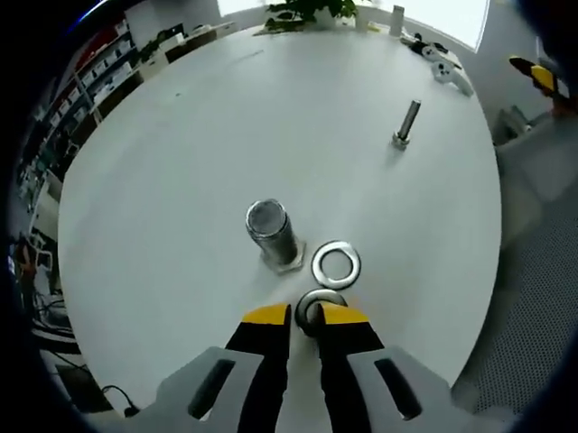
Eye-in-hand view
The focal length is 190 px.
direct distance the white table near (226, 117)–the slim bolt near (406, 122): 21.6 cm.
camera-to-point at (262, 136) distance: 19.1 cm.
the point at (318, 275) → the thick threaded stud near (271, 232) length: 6.8 cm.
front-most of the point at (369, 95), the thick threaded stud near (271, 232): The thick threaded stud near (271, 232).
depth to the slim bolt near (406, 122): 14.9 cm.
measured depth of the white table near (226, 117): 21.4 cm.
nearer item, the point at (318, 275) vs the point at (192, 161): The point at (318, 275).
